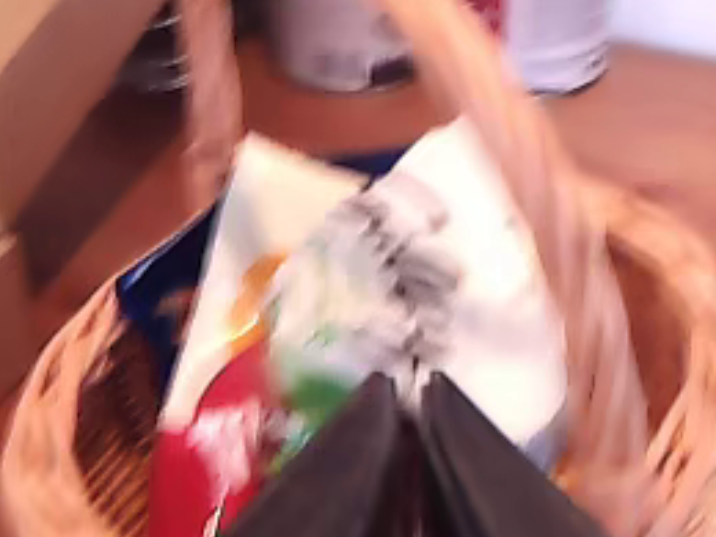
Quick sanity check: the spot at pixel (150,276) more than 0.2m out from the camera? yes
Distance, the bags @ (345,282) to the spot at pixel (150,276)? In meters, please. roughly 0.084m
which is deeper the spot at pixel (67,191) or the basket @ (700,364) the spot at pixel (67,191)
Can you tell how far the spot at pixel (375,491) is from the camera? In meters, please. roughly 0.106m
